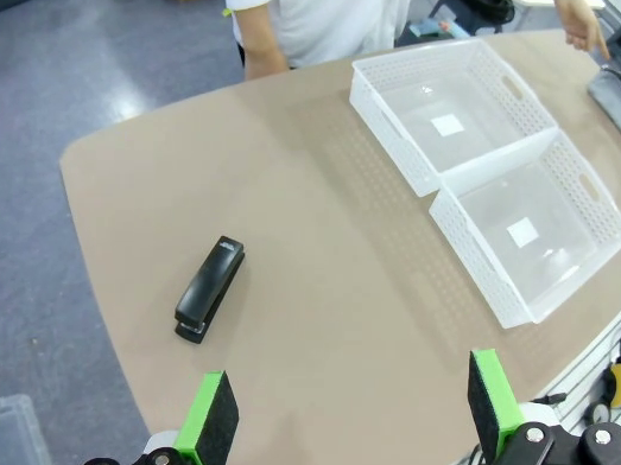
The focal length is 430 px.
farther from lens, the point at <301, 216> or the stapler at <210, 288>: The point at <301, 216>.
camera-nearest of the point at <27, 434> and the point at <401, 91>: The point at <401, 91>.
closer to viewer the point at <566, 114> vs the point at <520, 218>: The point at <520, 218>.
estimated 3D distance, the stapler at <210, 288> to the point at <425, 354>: 264 millimetres.
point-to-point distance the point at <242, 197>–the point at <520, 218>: 411 millimetres.
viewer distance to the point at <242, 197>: 545 millimetres.
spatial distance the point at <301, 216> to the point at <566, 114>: 616 millimetres.
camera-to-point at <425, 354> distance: 492 millimetres.
